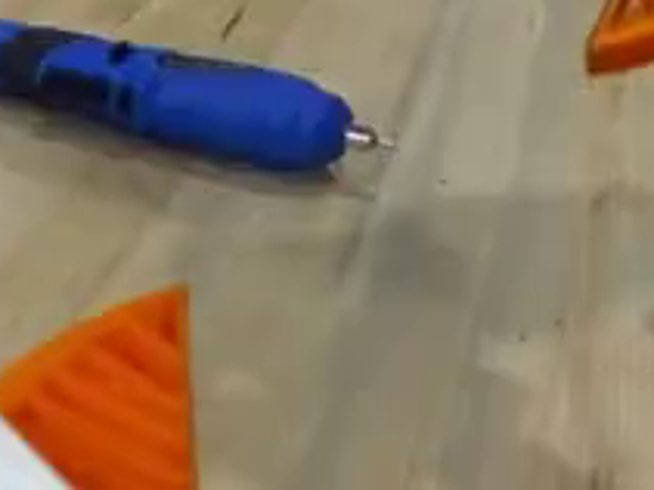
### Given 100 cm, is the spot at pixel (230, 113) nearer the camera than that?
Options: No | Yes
Yes

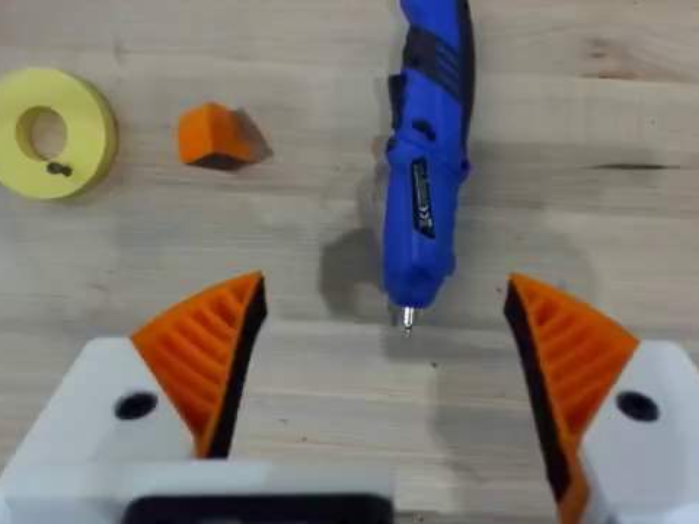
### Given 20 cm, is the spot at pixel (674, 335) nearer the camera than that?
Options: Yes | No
No

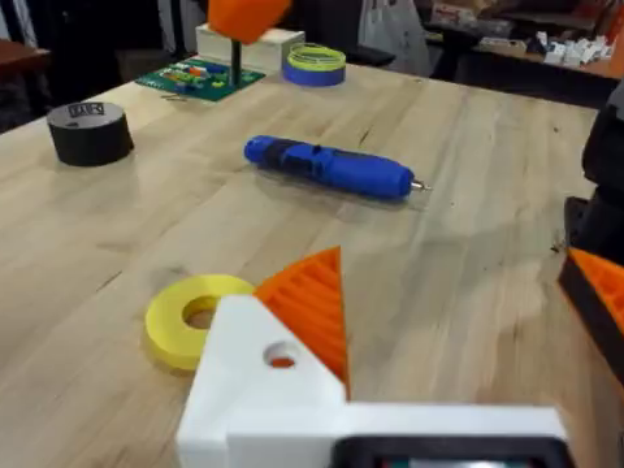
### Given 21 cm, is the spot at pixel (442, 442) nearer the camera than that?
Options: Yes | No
Yes

